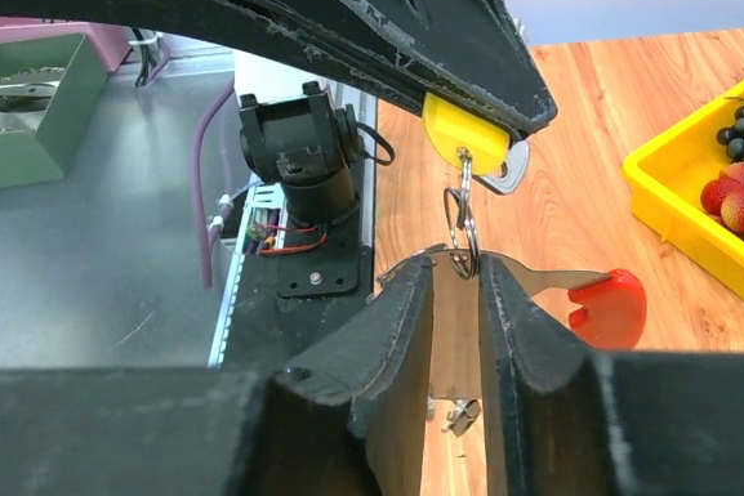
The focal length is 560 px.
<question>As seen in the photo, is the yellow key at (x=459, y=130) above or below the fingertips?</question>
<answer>Above.</answer>
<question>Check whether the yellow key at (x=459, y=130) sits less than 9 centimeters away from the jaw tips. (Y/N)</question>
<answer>Y.</answer>
